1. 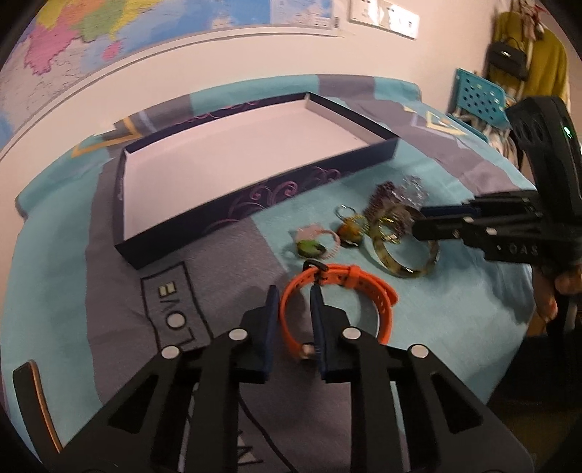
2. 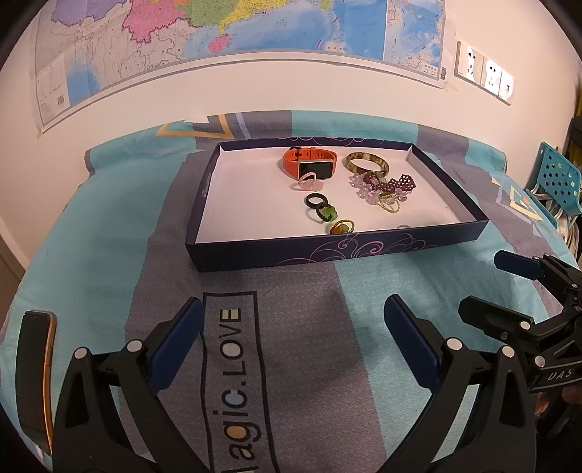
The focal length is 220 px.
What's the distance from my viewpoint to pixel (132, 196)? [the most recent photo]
24.1 centimeters
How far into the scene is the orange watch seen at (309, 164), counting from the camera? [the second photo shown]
24.1 centimeters
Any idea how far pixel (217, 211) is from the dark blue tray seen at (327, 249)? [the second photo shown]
11.7 centimeters
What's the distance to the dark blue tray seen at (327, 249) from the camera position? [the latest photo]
16.5 centimeters
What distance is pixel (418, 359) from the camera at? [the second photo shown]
6.5 centimeters
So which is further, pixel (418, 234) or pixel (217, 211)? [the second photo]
pixel (217, 211)
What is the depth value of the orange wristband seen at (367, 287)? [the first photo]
13.4 centimeters
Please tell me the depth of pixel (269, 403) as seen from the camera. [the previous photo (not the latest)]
9.6 centimeters
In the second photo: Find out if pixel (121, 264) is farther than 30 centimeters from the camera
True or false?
false
